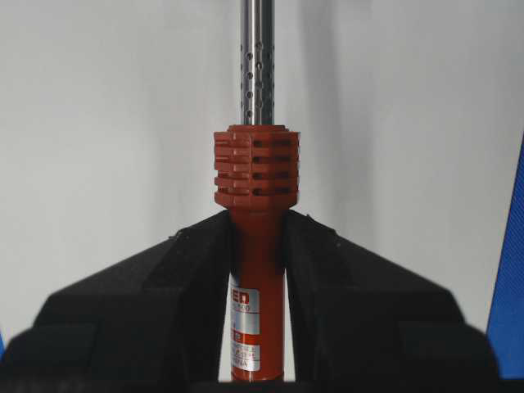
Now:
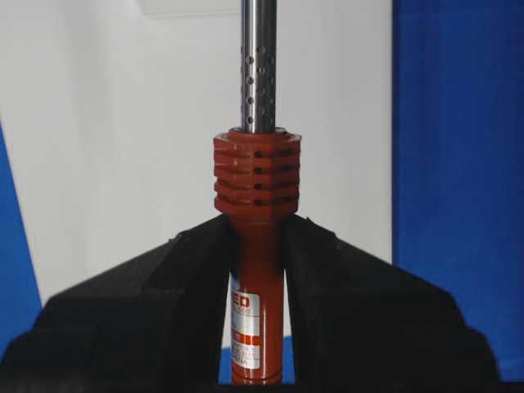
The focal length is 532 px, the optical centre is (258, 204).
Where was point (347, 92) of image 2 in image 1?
[463, 119]
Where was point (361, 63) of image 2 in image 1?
[490, 78]
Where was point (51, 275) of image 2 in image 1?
hidden
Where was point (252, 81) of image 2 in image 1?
moved
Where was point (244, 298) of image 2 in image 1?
moved
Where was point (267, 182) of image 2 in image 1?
moved
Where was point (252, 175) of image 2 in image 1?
moved
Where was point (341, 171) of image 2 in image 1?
[437, 226]
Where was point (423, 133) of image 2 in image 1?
out of view
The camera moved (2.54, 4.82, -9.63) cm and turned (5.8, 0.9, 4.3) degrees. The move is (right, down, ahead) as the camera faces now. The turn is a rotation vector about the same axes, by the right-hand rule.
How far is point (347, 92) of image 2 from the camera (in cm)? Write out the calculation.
In image 1: (463, 119)
Lens distortion: small
Corrected for the turn = (463, 119) rotated by (-5.8, -0.9, -4.3) degrees = (446, 159)
Disparity in x = 446 - 347 = 99 px
Pixels from centre = 446 - 258 = 188 px
Depth = (focal length * move right - pixels from centre * move ahead) / disparity = (532 * 2.54 - 188 * (-9.63)) / 99 = (1351.28 - (-1810.44)) / 99 = 3161.72 / 99 = 31.9 cm
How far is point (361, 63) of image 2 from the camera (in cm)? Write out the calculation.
In image 1: (490, 78)
Lens distortion: small
Corrected for the turn = (490, 78) rotated by (-5.8, -0.9, -4.3) degrees = (468, 118)
Disparity in x = 468 - 361 = 107 px
Pixels from centre = 468 - 258 = 210 px
Depth = (focal length * move right - pixels from centre * move ahead) / disparity = (532 * 2.54 - 210 * (-9.63)) / 107 = (1351.28 - (-2022.3)) / 107 = 3373.58 / 107 = 31.5 cm
